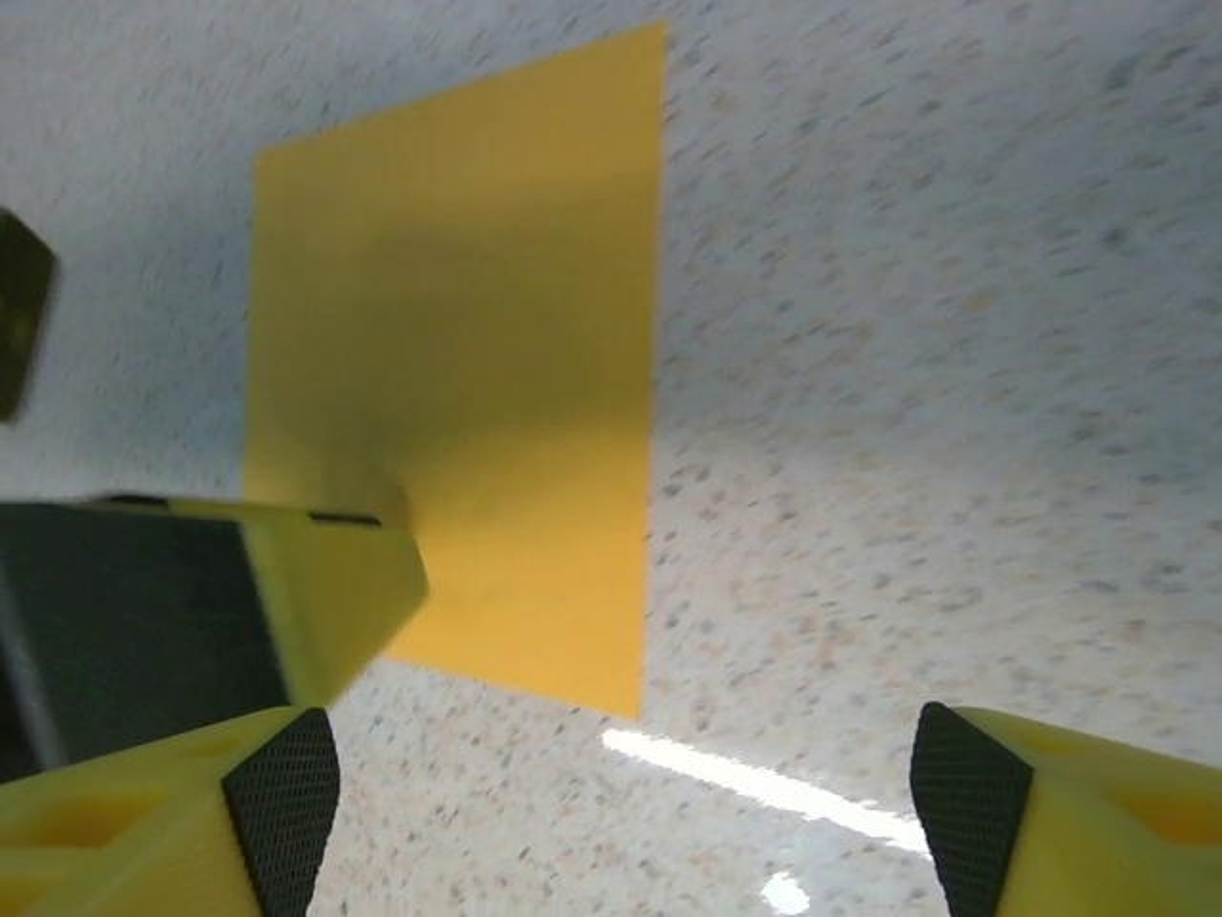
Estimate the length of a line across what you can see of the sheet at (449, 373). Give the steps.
True size ≈ 18.9 cm
Opposite edges: (438, 668), (460, 86)
Size in pixels = √((460 − 438)² + (668 − 86)²) = 582 px
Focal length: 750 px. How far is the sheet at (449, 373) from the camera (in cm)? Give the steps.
Distance = focal length × true size ÷ size in pixels = 750 × 18.9 ÷ 582 = 24.4 cm
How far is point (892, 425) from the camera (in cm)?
16.8
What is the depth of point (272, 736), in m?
0.079
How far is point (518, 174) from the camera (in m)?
0.227
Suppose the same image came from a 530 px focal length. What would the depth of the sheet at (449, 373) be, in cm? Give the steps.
Distance = focal length × true size ÷ size in pixels = 530 × 18.9 ÷ 582 = 17.2 cm
